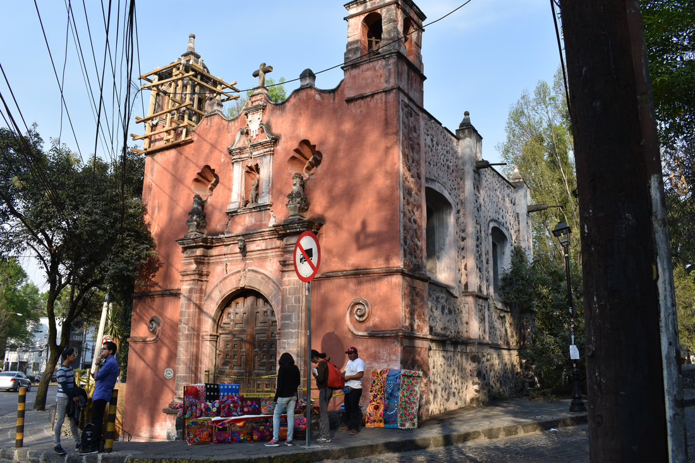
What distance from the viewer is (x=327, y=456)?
739 cm

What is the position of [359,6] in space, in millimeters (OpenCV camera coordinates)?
(278, -5374, 13289)

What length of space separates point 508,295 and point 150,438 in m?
10.9

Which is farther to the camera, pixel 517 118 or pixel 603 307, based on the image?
pixel 517 118

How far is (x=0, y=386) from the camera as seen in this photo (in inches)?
1485

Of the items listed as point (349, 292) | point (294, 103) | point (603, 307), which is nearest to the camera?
point (603, 307)

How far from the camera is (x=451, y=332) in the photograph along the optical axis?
13414 millimetres

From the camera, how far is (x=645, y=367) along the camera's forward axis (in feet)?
8.32

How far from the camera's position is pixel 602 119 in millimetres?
2828

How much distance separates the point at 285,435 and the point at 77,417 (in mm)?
3112

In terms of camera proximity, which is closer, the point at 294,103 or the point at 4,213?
the point at 294,103

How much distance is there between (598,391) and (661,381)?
27 centimetres

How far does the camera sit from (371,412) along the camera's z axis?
10328 mm

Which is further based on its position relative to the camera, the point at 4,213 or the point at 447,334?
the point at 4,213

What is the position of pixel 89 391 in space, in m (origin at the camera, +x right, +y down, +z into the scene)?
(-6.98, 4.32, 15.09)

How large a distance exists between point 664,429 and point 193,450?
646cm

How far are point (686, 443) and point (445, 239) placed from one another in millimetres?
11774

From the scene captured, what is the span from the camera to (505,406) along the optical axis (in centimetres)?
1352

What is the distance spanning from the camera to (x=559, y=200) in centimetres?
2742

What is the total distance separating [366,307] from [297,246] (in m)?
4.21

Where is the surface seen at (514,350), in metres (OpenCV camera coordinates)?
(5.11, 3.63, 17.05)

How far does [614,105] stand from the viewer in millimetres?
2811

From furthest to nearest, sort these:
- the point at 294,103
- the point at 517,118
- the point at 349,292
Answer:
the point at 517,118, the point at 294,103, the point at 349,292
